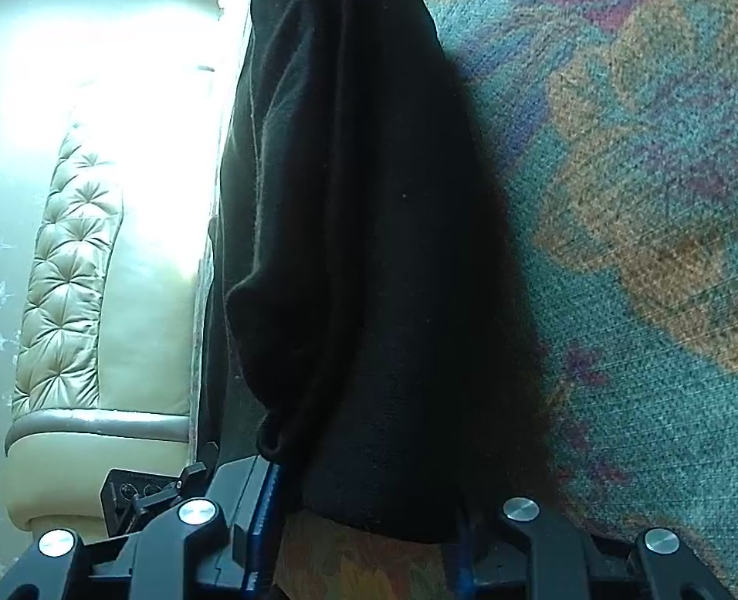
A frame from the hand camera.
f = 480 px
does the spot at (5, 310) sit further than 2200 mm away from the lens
no
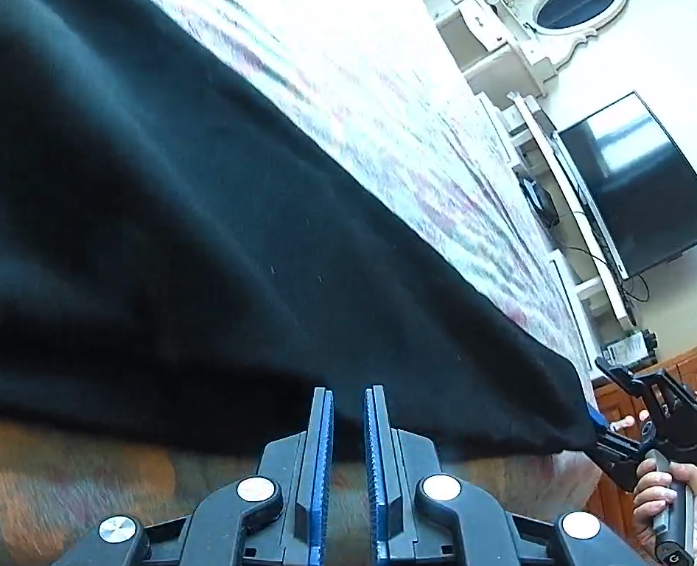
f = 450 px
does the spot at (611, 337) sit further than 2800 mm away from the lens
no
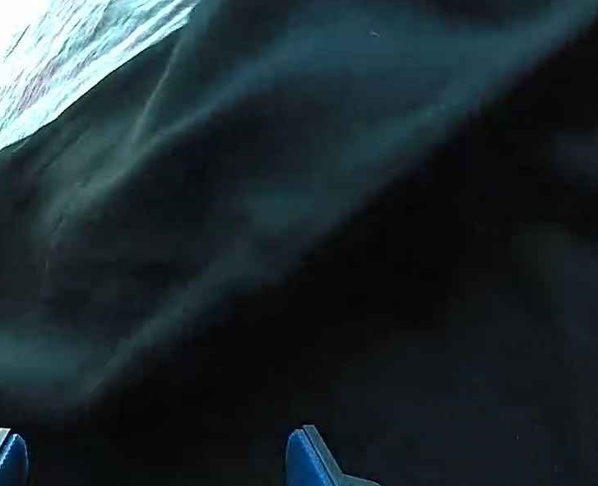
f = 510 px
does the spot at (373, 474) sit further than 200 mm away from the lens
no
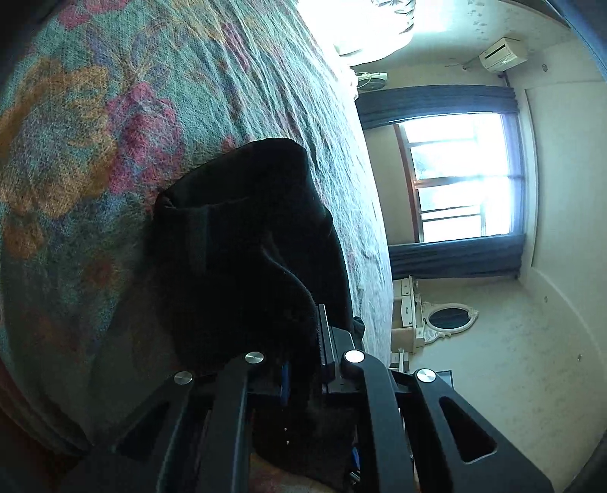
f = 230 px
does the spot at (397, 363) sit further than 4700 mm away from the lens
no
